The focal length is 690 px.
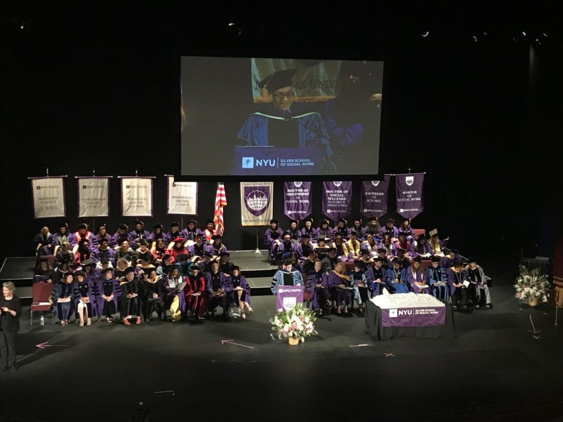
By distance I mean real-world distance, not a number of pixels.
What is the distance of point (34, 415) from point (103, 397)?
3.27 feet

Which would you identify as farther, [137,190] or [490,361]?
[137,190]

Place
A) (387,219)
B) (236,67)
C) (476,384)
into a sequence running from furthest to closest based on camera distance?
(387,219) > (236,67) > (476,384)

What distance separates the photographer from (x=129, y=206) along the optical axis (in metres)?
17.5

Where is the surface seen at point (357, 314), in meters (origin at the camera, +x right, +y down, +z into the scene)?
(1.56, 2.12, 14.25)

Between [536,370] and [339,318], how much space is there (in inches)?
158

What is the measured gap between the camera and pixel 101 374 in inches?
430

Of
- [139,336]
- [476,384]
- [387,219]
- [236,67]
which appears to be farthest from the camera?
[387,219]

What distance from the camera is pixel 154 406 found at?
9.80 metres

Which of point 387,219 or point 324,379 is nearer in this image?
point 324,379

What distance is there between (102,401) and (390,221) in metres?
10.0

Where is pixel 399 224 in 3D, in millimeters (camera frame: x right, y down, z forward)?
(3326, 388, 19562)

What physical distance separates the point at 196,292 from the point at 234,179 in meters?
3.57

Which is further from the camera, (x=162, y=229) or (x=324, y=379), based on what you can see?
(x=162, y=229)

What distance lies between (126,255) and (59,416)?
20.0 ft

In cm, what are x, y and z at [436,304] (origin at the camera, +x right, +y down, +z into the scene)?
(284, 171, 1273)

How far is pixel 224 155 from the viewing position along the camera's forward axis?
639 inches

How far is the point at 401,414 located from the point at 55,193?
35.1 ft

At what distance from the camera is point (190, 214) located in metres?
18.0

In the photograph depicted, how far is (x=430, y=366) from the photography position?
37.8 ft

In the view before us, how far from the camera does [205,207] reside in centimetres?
1830

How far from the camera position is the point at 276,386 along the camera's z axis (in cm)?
1059

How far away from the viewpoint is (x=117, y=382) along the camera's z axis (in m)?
10.6
